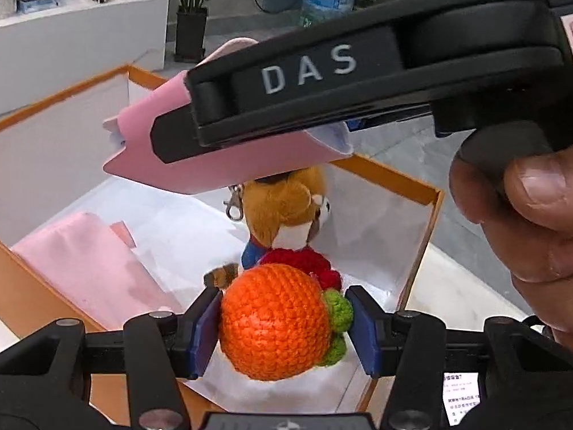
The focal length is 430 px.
<question>Suppose one were moved onto the camera's line of sight to the other, both keeping their distances. Which of the crocheted orange at [273, 328] or the pink wallet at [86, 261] would do the blocking?</question>
<answer>The crocheted orange</answer>
<question>In top-left-origin pixel coordinates, would checking whether the y of the crocheted orange at [273, 328] exceeds the y of the plush toy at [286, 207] return true?</question>
<answer>Yes</answer>
<question>Were the pink wallet exchanged with an item placed at the very middle of the picture, in which direction, left or right, would the item be carried?</question>
<answer>Left</answer>
<question>If a laser pointer held at the pink wallet put its dot on the plush toy, in which direction across the image was it shining, left or right?</question>
<answer>Right</answer>
<question>Sweeping upward from the bottom border of the picture, would the crocheted orange at [273, 328] be reached after the plush toy?</question>
<answer>No</answer>
<question>Suppose you list the objects from nearest to farthest relative to the camera. Is the pink wallet listed later than the crocheted orange at [273, 328]?</question>
<answer>Yes</answer>
